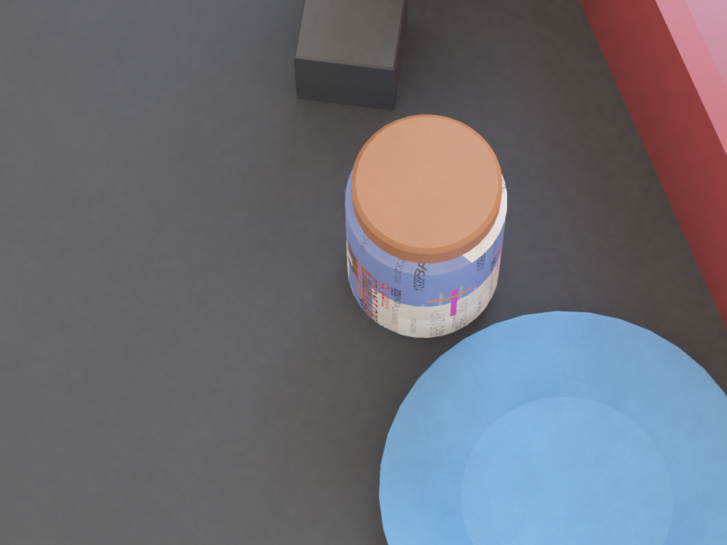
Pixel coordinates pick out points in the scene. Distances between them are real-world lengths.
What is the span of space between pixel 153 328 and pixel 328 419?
0.303 ft

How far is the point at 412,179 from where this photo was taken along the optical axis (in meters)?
1.080

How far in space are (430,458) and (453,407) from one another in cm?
2.6

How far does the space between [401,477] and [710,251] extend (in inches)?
6.87

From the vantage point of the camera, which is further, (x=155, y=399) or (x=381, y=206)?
(x=155, y=399)

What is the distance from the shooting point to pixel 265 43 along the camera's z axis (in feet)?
4.010

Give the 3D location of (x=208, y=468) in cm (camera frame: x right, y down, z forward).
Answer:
(-7.0, 8.9, 114.7)

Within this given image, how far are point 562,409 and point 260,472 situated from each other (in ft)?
0.459

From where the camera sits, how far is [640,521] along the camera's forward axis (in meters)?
1.133

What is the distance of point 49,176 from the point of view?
1198 millimetres

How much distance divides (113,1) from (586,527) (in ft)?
1.134

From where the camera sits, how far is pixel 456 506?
3.722ft

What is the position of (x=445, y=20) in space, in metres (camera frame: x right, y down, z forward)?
(0.040, -0.122, 1.226)

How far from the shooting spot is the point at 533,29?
122.4 cm

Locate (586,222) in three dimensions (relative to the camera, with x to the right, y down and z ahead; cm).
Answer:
(10.5, -2.4, 118.8)

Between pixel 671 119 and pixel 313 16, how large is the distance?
17.3 cm

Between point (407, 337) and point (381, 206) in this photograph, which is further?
point (407, 337)

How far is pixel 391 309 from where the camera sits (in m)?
1.136

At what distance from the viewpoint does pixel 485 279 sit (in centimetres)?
112.8

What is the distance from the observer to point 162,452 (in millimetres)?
1150
